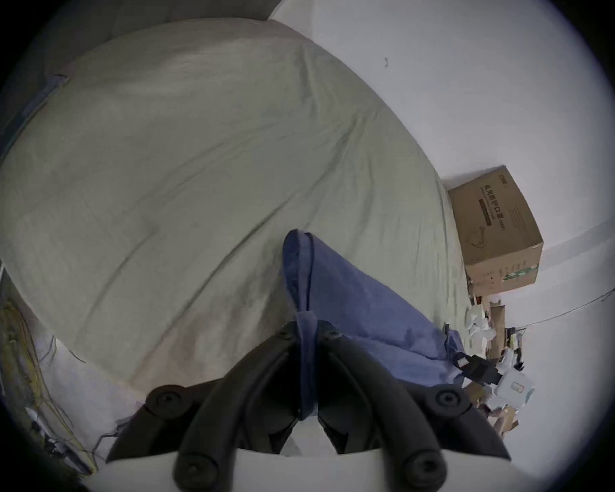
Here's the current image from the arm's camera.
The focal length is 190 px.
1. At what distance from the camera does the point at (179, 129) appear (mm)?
Approximately 138 mm.
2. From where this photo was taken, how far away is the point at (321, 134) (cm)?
Around 27.5 cm.
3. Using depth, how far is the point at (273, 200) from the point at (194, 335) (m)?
It comes to 0.138 m.
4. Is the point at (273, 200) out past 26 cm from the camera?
no
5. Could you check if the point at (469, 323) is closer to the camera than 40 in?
yes
